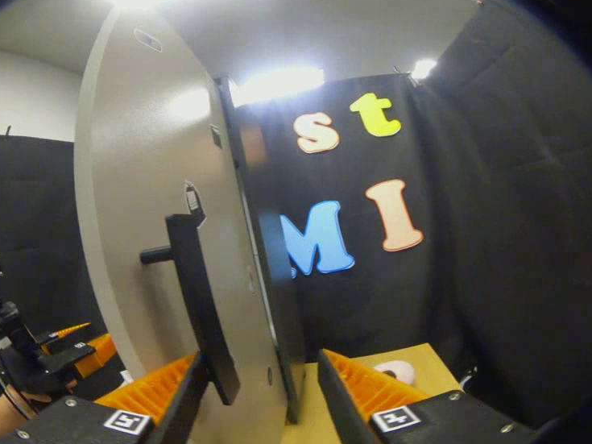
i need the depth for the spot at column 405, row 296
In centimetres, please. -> 85.9 centimetres
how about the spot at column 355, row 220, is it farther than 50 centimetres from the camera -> yes
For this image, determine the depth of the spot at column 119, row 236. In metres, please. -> 0.110 metres
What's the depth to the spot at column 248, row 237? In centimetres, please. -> 41.2 centimetres
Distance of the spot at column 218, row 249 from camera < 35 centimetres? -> yes
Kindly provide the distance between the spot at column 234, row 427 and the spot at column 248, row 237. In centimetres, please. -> 31.5 centimetres
